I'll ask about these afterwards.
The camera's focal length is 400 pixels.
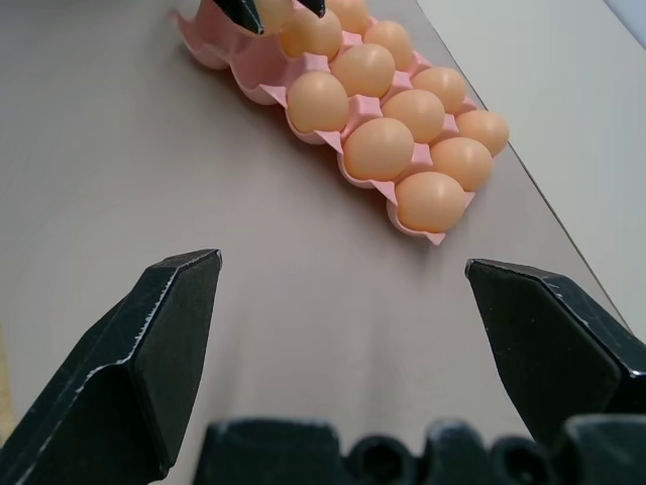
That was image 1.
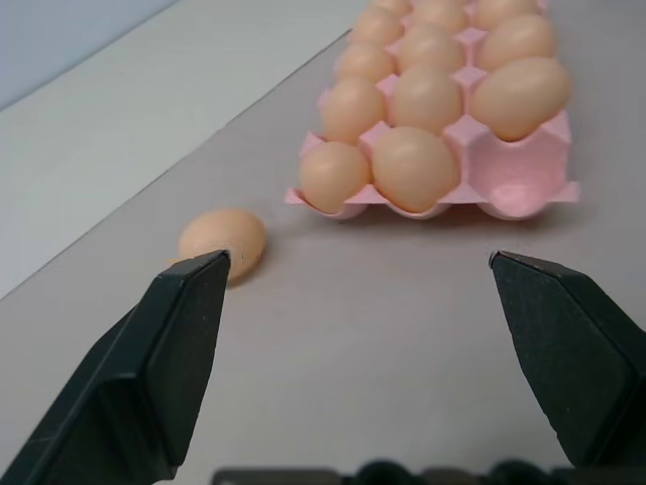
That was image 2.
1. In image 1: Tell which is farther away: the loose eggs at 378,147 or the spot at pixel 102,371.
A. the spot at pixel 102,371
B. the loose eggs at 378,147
B. the loose eggs at 378,147
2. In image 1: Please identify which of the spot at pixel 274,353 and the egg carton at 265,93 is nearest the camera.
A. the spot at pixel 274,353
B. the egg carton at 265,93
A. the spot at pixel 274,353
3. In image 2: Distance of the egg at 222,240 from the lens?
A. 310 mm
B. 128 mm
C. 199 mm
C. 199 mm
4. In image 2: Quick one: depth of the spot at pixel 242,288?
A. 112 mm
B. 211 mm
B. 211 mm
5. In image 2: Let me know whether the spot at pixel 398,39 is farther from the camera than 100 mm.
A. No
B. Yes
B. Yes
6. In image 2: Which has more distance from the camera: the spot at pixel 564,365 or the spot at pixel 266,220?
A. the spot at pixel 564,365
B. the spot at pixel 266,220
B. the spot at pixel 266,220
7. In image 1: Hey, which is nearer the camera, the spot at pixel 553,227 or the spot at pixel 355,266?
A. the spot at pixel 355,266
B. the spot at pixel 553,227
A. the spot at pixel 355,266
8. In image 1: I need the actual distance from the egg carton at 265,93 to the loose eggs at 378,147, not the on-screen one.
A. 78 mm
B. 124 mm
A. 78 mm
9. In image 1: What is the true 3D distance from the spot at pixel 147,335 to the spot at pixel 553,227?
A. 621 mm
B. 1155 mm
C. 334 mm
C. 334 mm
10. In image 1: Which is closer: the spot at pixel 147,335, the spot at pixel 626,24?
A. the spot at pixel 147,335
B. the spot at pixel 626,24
A. the spot at pixel 147,335
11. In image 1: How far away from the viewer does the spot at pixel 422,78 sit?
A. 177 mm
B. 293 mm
B. 293 mm
